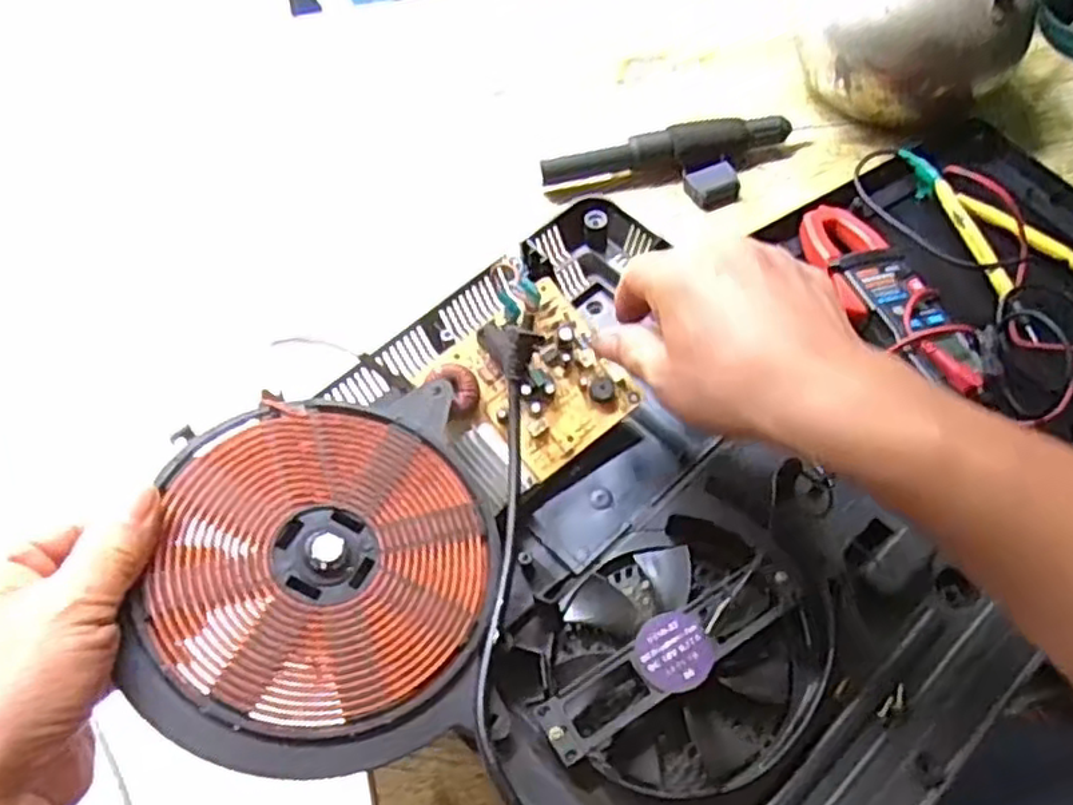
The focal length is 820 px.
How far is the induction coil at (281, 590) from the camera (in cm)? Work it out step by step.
Edges: (124, 603), (490, 603)
Physical size across the view ≈ 16.0 cm
Size in pixels = 490 - 124 = 366 px
Distance from the camera = focal length · physical size / size in pixels = 820 · 16.0 / 366 = 35.8 cm
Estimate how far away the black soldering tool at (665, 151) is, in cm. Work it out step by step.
Edges: (541, 175), (792, 124)
Physical size across the view ≈ 18.3 cm
Size in pixels = √((792 - 541)² + (175 - 124)²) = 256 px
Distance from the camera = focal length · physical size / size in pixels = 820 · 18.3 / 256 = 58.6 cm
